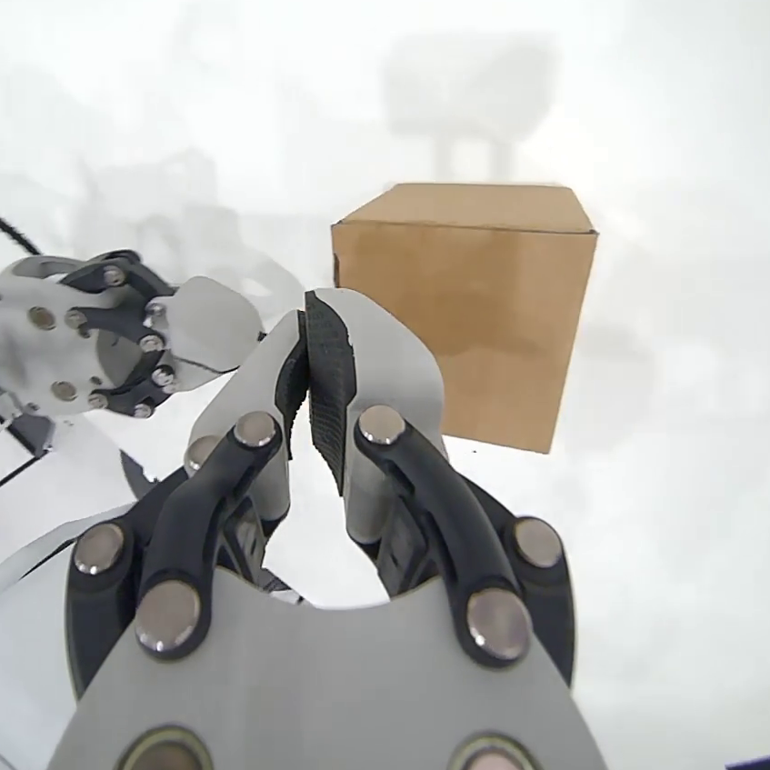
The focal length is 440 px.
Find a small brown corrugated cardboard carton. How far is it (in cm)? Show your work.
Location: (484, 267)
Opposite edges: (335, 278), (577, 324)
Size in the image = √((577 - 335)² + (324 - 278)²) = 246 px
Physical size ≈ 7.5 cm
Depth = focal length × physical size / size in the image = 440 × 7.5 / 246 = 13.4 cm
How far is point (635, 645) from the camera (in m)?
0.27
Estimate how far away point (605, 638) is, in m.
0.28
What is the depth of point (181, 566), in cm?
6.1
